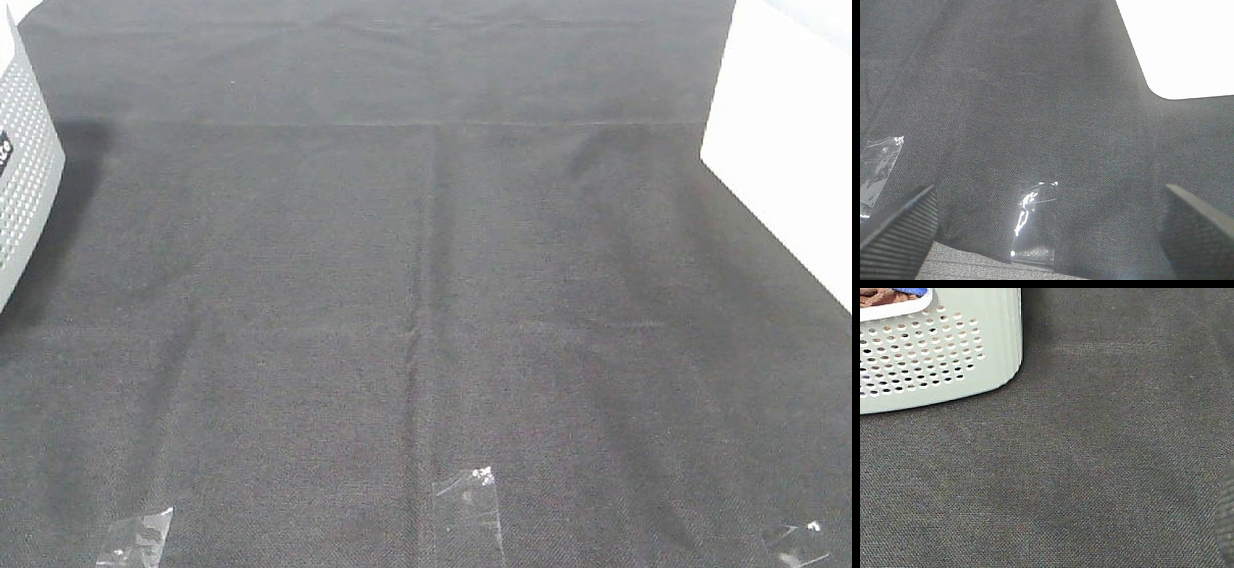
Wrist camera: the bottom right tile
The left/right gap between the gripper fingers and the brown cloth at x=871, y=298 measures 5.3 inches left.
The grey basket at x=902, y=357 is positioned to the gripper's left.
